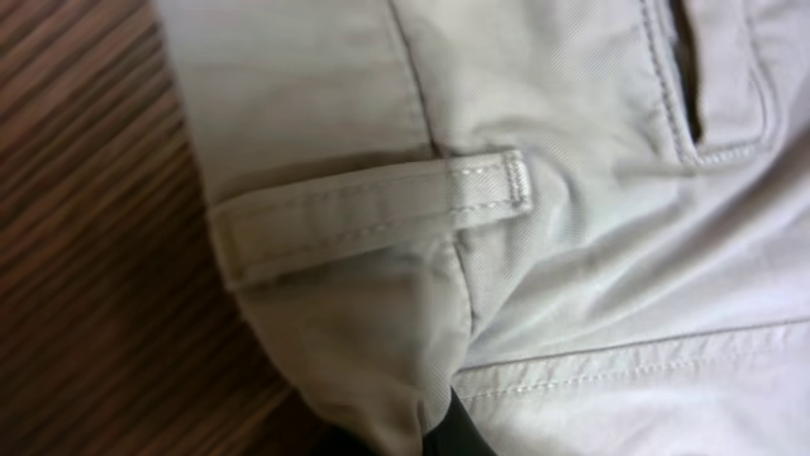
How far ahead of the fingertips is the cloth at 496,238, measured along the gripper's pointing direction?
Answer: 13 mm.
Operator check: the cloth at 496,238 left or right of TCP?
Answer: Right.
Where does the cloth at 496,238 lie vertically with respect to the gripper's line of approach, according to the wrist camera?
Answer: Up: 29 mm.
